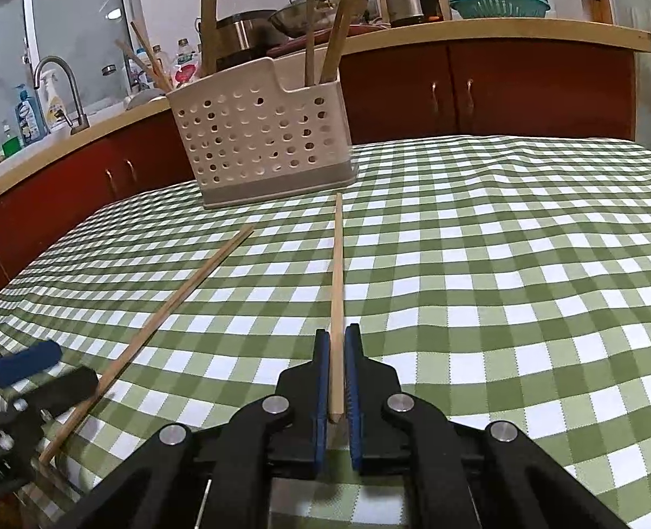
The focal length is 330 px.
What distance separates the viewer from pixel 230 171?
0.337 meters

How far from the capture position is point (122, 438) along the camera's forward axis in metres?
0.120

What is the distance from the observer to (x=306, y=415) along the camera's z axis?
0.077 meters

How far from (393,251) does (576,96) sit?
53.2 centimetres

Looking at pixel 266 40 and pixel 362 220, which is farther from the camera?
pixel 266 40

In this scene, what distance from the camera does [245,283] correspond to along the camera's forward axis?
0.706 ft

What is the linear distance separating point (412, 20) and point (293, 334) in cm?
84.1

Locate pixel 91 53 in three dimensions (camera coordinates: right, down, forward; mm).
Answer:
(-1132, -990, 1041)

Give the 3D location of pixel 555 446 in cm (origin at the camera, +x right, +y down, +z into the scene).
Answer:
(7.8, 6.3, 8.0)

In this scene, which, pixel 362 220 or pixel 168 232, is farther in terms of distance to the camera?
pixel 168 232

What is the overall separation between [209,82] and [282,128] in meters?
0.093

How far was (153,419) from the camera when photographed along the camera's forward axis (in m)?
0.130

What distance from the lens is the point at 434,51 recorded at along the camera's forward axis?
1.699ft

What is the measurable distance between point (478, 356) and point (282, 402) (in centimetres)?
8.7

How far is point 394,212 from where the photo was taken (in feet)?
0.833

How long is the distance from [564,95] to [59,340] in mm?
773

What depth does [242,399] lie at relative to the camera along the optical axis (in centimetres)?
13.5

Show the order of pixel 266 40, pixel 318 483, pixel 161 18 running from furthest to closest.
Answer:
1. pixel 161 18
2. pixel 266 40
3. pixel 318 483

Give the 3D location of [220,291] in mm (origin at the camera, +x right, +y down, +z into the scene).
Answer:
(-70, 18, 212)

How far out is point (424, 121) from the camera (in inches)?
24.39

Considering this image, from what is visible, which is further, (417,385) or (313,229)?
(313,229)

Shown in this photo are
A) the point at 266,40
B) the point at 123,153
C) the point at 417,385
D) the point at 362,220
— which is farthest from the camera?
the point at 266,40

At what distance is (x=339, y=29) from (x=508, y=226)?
0.701 ft
